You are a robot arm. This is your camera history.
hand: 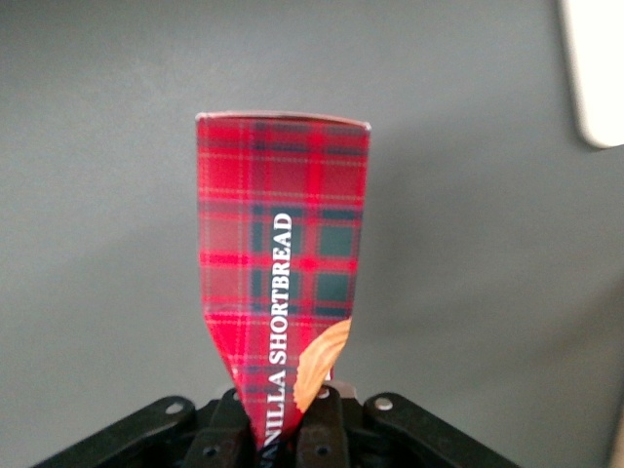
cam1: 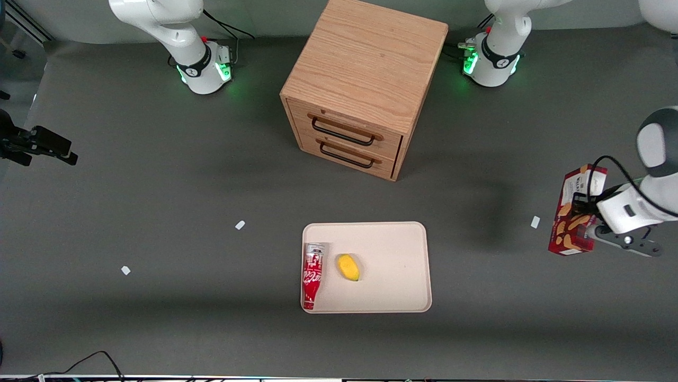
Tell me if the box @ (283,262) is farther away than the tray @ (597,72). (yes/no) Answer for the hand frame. no
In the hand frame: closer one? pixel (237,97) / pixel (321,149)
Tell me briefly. Pixel (321,149) is nearer the lens.
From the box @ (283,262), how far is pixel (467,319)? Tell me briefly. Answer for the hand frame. About 16.0 in apart.
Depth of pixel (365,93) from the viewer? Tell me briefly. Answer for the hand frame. It's roughly 14.4 in from the lens.
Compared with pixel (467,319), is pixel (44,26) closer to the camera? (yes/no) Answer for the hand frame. yes
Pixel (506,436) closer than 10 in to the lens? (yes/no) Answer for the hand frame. no
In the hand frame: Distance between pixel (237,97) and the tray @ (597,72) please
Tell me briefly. It's about 13.9 in.
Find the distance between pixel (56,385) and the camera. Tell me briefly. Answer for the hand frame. Close to 16.9 in.
